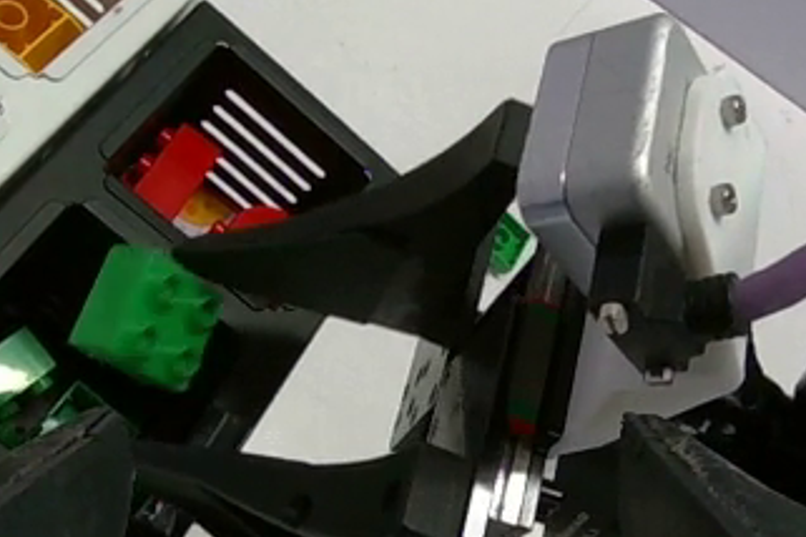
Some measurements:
Q1. Along the horizontal axis of the image, is the black container seen at (18,264) left or right of the small green lego seen at (149,319)?
A1. left

Q2. At a 20 millimeters opening, is the small green lego seen at (149,319) narrow enough for the gripper fingers? Write 1 for yes and 0 for no.
A2. 0

